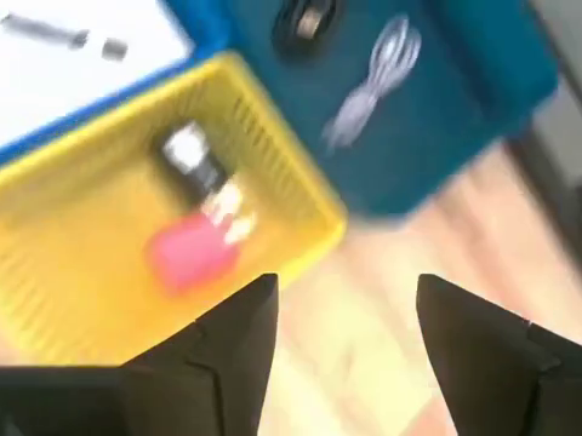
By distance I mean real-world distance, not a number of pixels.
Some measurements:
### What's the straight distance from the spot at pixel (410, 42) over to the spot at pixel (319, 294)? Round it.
0.21 m

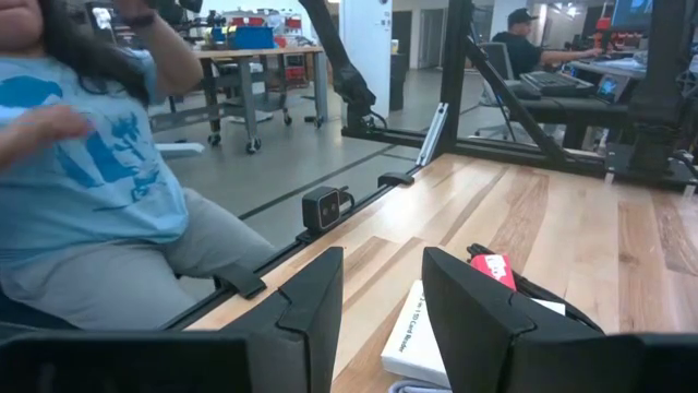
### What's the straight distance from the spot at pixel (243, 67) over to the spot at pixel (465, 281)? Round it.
3.68 m

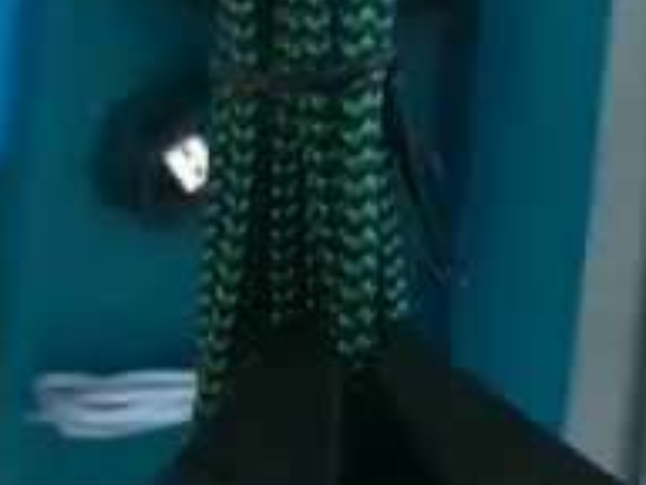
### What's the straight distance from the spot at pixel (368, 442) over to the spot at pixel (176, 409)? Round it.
0.24 m

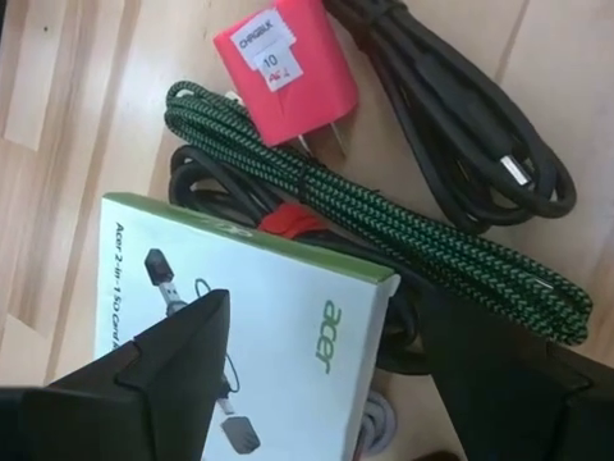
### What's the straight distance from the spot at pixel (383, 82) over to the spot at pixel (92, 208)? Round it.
0.16 m

